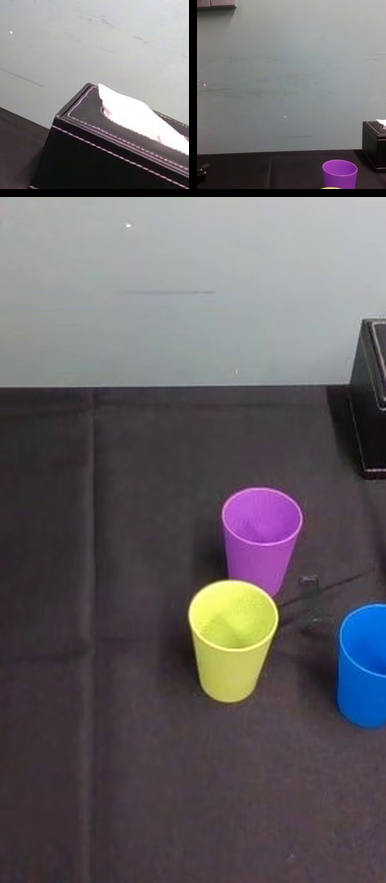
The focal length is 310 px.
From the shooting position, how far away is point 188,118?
2.137ft

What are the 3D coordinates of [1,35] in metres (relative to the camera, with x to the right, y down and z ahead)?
(-0.210, -0.133, 0.688)

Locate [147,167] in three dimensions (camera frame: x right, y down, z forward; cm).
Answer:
(4.4, 6.2, 26.0)

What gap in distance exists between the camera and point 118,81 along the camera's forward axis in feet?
2.165

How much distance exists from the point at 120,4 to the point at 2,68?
11.77 inches

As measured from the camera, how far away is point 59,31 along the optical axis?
0.658m

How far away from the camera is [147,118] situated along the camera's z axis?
0.307m

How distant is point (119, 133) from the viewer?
0.281 m

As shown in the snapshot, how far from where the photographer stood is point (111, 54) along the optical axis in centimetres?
64.8

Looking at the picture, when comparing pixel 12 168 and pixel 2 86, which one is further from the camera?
pixel 2 86

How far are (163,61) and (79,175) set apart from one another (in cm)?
40.6

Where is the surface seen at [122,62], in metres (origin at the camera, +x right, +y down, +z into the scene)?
(0.054, -0.063, 0.648)

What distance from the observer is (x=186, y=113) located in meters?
0.648

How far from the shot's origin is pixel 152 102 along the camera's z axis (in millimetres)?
657

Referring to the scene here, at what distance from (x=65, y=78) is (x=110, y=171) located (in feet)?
1.422

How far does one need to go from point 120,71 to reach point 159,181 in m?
0.411

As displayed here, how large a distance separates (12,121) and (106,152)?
7.71 inches

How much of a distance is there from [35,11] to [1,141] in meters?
0.375

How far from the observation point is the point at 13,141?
0.375 meters

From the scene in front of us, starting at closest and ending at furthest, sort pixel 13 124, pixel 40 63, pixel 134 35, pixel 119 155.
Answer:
pixel 119 155, pixel 13 124, pixel 134 35, pixel 40 63

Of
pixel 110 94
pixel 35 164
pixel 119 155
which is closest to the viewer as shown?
pixel 119 155

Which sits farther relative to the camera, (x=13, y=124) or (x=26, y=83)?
(x=26, y=83)
